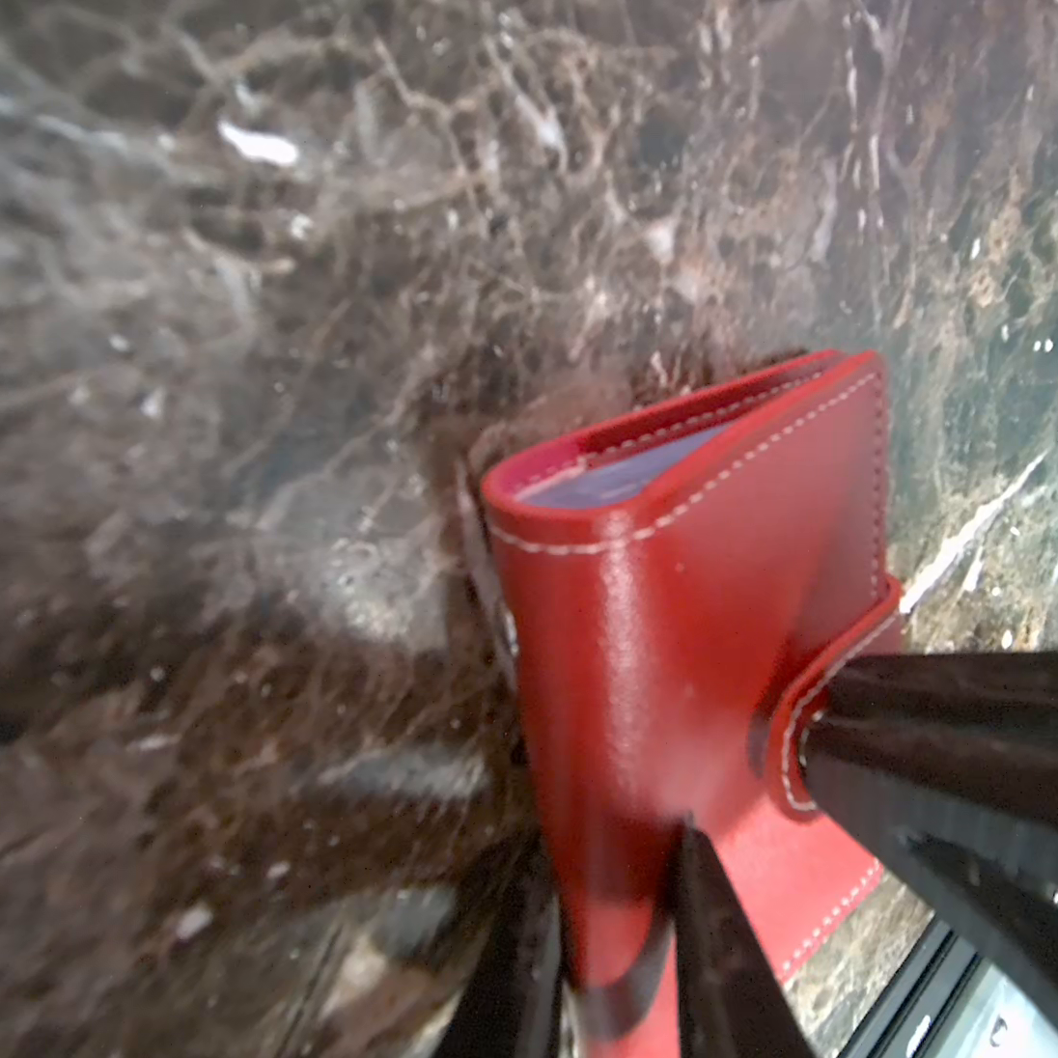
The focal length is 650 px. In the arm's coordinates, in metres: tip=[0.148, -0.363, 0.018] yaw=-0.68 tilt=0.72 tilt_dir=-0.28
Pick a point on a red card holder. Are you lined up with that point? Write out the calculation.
Red card holder: at (686, 529)
Where the gripper would land if it went straight down: (607, 871)
Offset right in the picture ~ 0.000 m
Offset up in the picture ~ 0.050 m
Picture right, in the arm's axes = (cos(yaw), sin(yaw)) = (cos(-0.68), sin(-0.68)) = (0.778, -0.629)
Picture up, in the arm's axes = (-sin(yaw), cos(yaw)) = (0.629, 0.778)
Move = offset right * picture right + offset up * picture up = 0.000 * (0.778, -0.629) + 0.050 * (0.629, 0.778) = (0.031, 0.039) m
Goal = tip + move = (0.148, -0.363) + (0.031, 0.039) = (0.179, -0.324) m
Length of the move = sqrt(0.031**2 + 0.039**2) = 0.050 m
Lined up (within 0.02 m)? 0.050 >= 0.02, so no
